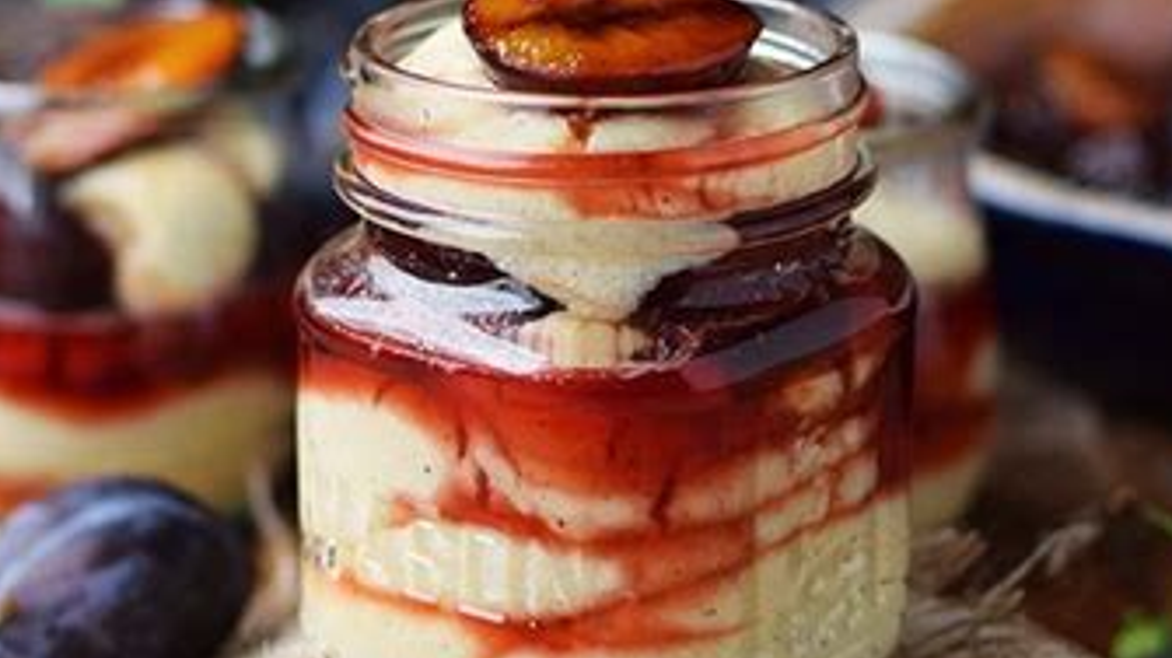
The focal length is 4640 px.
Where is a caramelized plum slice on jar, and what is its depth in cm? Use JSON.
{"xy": [606, 33], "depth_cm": 59.0}
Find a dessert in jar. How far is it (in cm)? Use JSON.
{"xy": [606, 369], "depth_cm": 58.5}
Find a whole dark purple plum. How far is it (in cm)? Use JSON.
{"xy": [103, 593], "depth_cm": 64.8}
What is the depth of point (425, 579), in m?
0.598
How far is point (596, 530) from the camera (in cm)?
58.6
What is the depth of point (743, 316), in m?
0.594
